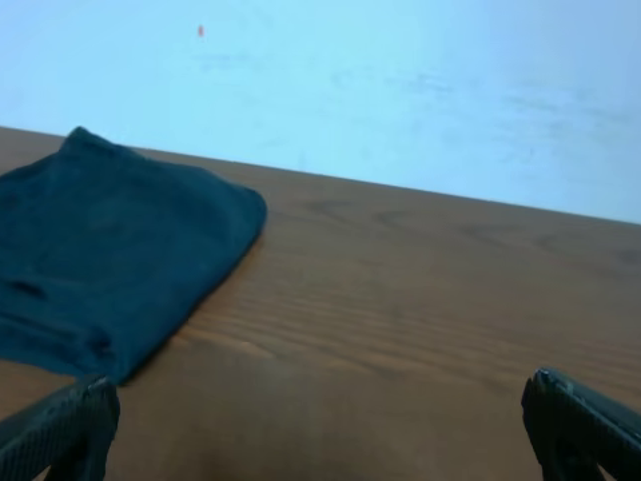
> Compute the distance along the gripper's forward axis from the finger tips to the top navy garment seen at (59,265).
21 cm forward.
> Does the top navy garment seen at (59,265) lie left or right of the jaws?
Left, no doubt.
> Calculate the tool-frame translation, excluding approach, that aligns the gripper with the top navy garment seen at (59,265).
Move the gripper 19 cm left and 8 cm down.
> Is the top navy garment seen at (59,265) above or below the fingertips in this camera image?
In the camera image, the top navy garment seen at (59,265) is above the fingertips.
